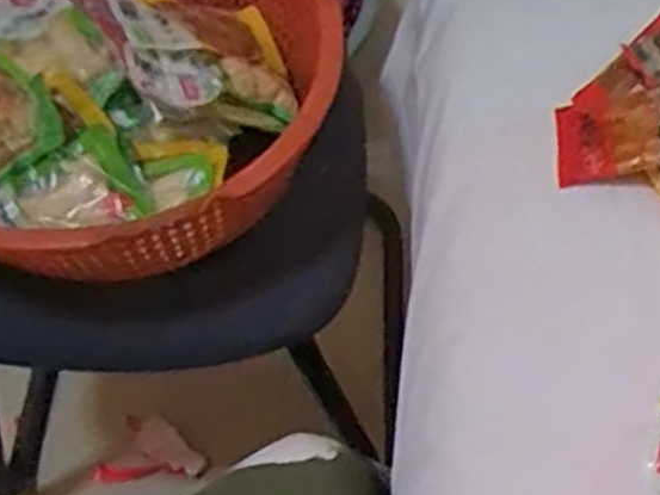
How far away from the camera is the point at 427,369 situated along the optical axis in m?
0.605

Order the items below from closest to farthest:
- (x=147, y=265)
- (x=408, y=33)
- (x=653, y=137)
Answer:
(x=653, y=137), (x=147, y=265), (x=408, y=33)

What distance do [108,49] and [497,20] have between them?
30.9cm

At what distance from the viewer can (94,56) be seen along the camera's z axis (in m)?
0.794

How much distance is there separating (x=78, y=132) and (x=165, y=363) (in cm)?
18.3

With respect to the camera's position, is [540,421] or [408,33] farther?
[408,33]

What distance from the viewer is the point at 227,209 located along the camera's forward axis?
25.82 inches

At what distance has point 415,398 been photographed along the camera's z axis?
59.8cm

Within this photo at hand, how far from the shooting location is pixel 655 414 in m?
0.545

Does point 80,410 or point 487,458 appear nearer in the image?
point 487,458

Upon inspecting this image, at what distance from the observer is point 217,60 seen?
77.1 cm

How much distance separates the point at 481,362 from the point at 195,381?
2.004ft

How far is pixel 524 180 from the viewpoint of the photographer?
2.123 ft

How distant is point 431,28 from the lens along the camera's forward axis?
780mm

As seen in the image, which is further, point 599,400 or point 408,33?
point 408,33

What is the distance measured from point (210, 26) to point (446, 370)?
1.164 feet

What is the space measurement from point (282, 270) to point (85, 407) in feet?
1.653

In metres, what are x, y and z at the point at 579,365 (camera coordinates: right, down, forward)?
(0.160, 0.075, 0.577)

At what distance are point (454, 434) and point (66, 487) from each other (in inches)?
26.17

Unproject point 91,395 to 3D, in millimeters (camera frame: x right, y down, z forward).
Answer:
(-278, 178, 1140)

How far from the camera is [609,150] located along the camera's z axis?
0.639m

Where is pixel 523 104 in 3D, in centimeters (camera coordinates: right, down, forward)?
(14.2, -10.4, 67.9)

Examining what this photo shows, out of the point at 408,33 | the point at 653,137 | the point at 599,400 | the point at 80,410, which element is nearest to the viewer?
the point at 599,400
